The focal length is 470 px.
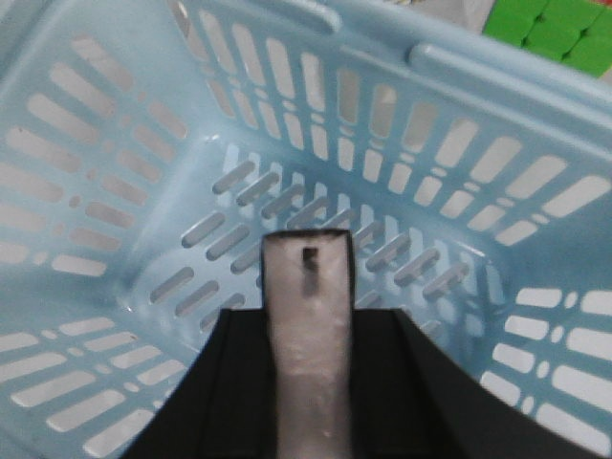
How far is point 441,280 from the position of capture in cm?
33.1

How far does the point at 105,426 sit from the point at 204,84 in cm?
20.8

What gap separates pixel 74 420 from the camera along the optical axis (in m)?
0.218

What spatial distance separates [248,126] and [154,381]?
0.185 metres

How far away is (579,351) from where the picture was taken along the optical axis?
0.216 metres

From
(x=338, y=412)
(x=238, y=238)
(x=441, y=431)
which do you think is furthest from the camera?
(x=238, y=238)

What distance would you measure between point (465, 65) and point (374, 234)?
0.592 feet

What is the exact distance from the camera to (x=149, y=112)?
0.302m

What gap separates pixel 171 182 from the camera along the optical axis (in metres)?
0.359

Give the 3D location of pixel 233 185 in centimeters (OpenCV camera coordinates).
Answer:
(-5.3, -2.5, 36.2)

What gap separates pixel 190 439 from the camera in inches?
2.86

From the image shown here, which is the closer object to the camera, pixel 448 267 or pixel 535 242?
pixel 535 242

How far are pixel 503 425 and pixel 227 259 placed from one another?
0.952 feet

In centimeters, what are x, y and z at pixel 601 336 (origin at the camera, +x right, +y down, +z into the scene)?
(13.1, 5.1, 20.7)

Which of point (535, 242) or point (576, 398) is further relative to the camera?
point (535, 242)

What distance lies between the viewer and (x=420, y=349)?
93mm

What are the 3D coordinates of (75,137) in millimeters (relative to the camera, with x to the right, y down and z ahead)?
(-125, -44, 260)

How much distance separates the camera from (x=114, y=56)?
254 mm

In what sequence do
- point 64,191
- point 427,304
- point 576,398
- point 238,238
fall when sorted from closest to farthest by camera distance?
point 576,398 → point 64,191 → point 427,304 → point 238,238

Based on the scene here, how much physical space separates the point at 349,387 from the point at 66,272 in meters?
0.257

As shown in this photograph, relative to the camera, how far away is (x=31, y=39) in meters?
0.210

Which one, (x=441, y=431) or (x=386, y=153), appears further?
(x=386, y=153)

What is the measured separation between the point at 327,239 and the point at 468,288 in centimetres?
25.4
